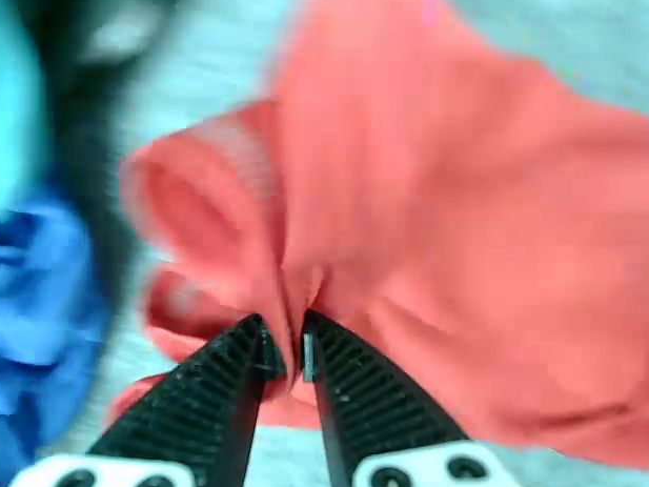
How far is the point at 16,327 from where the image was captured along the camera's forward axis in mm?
138

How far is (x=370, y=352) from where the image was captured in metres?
0.109

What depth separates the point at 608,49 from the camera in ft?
0.458

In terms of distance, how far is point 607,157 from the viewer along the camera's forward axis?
141 millimetres

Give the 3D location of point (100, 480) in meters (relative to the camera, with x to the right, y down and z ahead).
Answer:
(-0.033, 0.035, 0.071)

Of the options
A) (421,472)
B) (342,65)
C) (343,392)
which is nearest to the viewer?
(421,472)

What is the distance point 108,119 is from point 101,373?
10.9 centimetres

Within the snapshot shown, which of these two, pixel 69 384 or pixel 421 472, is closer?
pixel 421 472

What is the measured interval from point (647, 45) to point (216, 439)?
154mm

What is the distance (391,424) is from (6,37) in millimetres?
128

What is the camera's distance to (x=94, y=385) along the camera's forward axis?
0.201m

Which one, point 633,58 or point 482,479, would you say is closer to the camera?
point 482,479

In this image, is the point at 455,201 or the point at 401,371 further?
the point at 455,201

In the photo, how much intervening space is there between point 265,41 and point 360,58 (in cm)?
2.8

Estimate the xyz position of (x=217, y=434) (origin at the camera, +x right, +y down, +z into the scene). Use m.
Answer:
(-0.019, 0.034, 0.085)

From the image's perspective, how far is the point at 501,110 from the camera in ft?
0.447

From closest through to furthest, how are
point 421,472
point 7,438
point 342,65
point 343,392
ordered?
1. point 421,472
2. point 343,392
3. point 342,65
4. point 7,438

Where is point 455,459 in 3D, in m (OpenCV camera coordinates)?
(0.021, 0.034, 0.077)

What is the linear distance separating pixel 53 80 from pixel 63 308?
67mm

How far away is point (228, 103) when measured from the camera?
0.471ft

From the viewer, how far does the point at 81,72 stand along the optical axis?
136 mm

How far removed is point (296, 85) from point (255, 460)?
0.172 metres

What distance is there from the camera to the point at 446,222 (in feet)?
0.495
